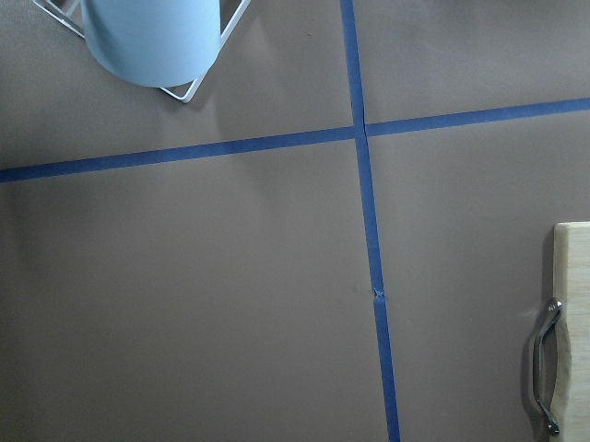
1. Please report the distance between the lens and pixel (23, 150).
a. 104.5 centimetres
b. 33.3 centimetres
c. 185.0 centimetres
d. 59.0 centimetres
b
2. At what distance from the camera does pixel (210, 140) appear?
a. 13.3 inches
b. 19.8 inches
a
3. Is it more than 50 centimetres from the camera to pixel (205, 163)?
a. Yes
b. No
b
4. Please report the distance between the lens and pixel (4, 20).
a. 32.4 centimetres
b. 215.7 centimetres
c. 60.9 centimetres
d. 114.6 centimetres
a
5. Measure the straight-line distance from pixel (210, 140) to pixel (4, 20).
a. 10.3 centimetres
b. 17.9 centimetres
b
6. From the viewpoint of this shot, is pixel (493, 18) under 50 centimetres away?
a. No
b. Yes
b
